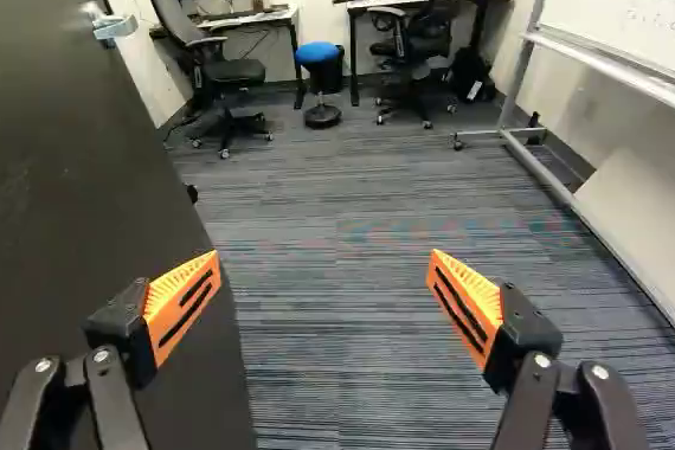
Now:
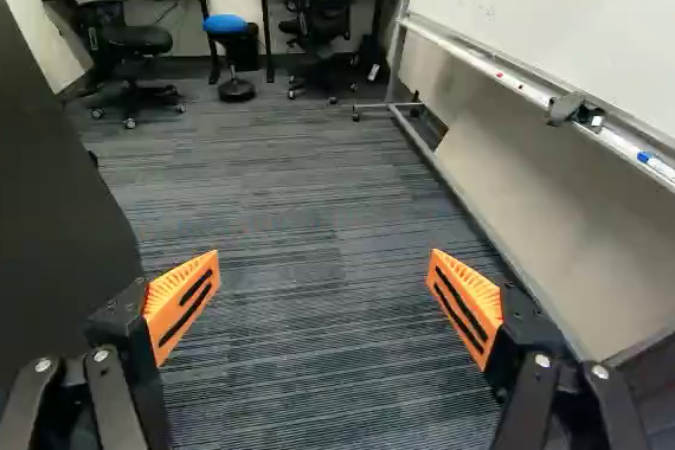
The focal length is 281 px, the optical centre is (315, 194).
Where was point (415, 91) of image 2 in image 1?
[532, 113]
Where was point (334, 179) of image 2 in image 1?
[442, 225]
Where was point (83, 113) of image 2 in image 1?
[184, 142]
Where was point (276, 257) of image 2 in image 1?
[382, 326]
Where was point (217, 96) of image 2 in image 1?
[302, 122]
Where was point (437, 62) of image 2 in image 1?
[571, 80]
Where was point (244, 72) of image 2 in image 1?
[326, 95]
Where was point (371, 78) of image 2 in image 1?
[470, 97]
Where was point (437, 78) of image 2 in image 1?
[570, 100]
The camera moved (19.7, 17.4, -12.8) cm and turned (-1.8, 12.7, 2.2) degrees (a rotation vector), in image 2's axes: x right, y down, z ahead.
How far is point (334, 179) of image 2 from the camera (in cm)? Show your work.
Same point in image 1: (442, 225)
Lens distortion: small
Without the rotation = (442, 225) rotated by (1.8, -12.7, -2.2) degrees = (373, 211)
Parallax in x = 373 - 334 = 39 px
Pixels from centre = 373 - 315 = 58 px
Depth = (focal length * move right - pixels from centre * move ahead) / parallax = (281 * 19.7 - 58 * (-12.8)) / 39 = (5535.7 - (-742.4)) / 39 = 6278.1 / 39 = 161.0 cm
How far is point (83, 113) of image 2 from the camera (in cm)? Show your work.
Same point in image 1: (184, 142)
Lens distortion: small
Without the rotation = (184, 142) rotated by (1.8, -12.7, -2.2) degrees = (94, 132)
Parallax in y = 132 - 113 = 19 px
Pixels from centre = 132 - 194 = -62 px
Depth = (focal length * move down - pixels from centre * move ahead) / parallax = (281 * 17.4 - (-62) * (-12.8)) / 19 = (4889.4 - 793.6) / 19 = 4095.8 / 19 = 215.6 cm
